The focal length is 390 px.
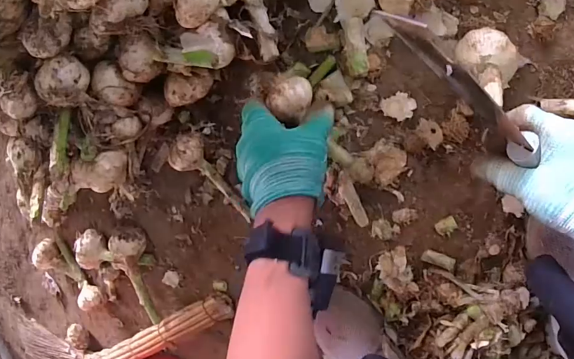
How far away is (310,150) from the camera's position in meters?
0.319

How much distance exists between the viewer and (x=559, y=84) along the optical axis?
312 mm

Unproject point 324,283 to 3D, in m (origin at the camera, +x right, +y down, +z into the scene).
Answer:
(0.030, 0.091, 0.334)

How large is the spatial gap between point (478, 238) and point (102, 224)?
0.535 meters

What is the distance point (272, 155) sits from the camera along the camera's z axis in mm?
315

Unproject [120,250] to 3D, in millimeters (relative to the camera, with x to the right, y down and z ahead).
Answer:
(-238, 95, 507)

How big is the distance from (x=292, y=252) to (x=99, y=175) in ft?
0.808

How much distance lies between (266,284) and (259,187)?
0.264 ft

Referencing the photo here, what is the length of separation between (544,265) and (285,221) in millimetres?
212

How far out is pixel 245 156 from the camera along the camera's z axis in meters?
0.329

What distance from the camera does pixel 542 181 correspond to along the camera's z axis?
211mm

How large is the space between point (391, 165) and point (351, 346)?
21.9 centimetres

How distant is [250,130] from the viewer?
0.329 meters

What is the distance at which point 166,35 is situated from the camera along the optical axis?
1.155 ft

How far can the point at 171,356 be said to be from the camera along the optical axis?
624 mm

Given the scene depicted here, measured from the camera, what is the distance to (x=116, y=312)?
636 mm

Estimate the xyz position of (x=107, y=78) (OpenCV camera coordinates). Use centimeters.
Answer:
(-19.2, -9.9, 36.6)
